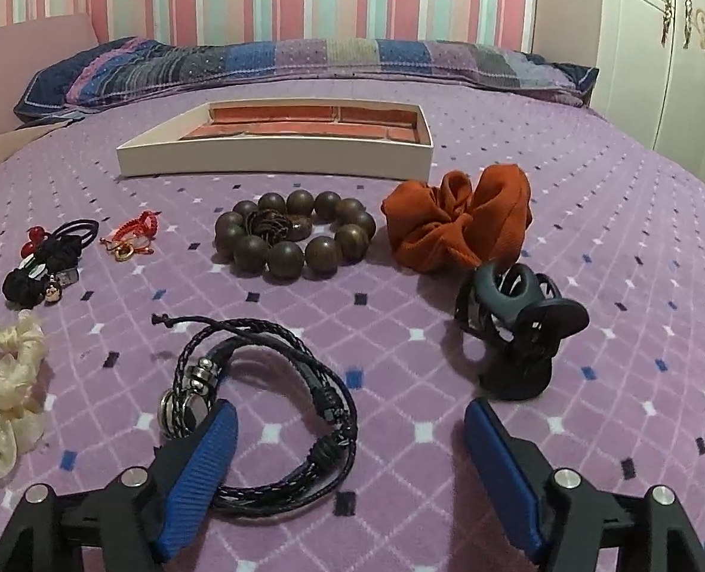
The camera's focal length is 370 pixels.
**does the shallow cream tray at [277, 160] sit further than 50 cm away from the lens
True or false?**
false

